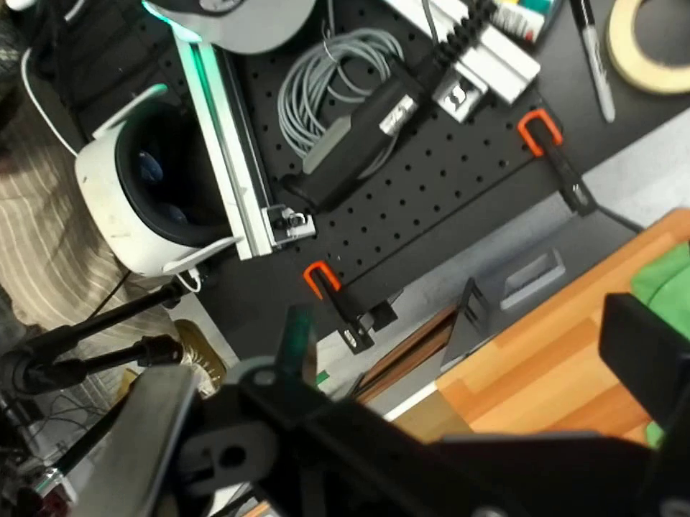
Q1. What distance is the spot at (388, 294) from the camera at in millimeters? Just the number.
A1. 546

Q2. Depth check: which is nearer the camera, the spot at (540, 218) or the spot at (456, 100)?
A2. spot at (456, 100)

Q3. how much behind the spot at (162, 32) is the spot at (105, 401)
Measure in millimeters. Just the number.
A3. 1019

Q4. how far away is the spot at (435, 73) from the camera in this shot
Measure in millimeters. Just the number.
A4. 451

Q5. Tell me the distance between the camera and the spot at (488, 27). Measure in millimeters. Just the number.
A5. 433

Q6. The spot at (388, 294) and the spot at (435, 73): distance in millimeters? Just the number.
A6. 222

